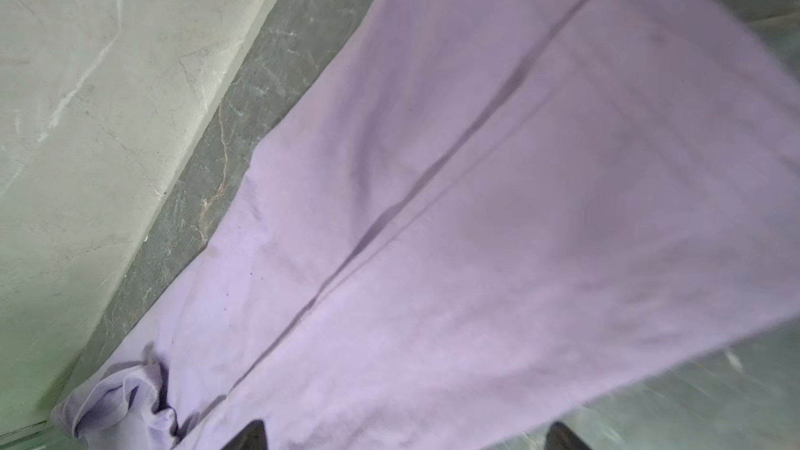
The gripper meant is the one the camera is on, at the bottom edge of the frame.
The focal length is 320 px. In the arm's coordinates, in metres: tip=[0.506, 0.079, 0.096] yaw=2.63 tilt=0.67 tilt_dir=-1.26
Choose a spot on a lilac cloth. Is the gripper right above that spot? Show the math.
Lilac cloth: at (553, 190)
Spot straight below the gripper: (482, 354)
Offset right in the image: about 0.032 m
Offset up in the image: about 0.075 m
Image right, in the arm's axes = (cos(yaw), sin(yaw)) = (cos(2.63), sin(2.63)) = (-0.872, 0.490)
Image up, in the arm's axes = (-sin(yaw), cos(yaw)) = (-0.490, -0.872)
Move = offset right * image right + offset up * image up = 0.032 * (-0.872, 0.490) + 0.075 * (-0.490, -0.872) = (-0.065, -0.050) m
Goal = tip + move = (0.506, 0.079) + (-0.065, -0.050) = (0.441, 0.029) m
Length of the move = sqrt((-0.065)^2 + (-0.050)^2) = 0.082 m
Lined up (within 0.02 m)? 0.082 >= 0.02, so no
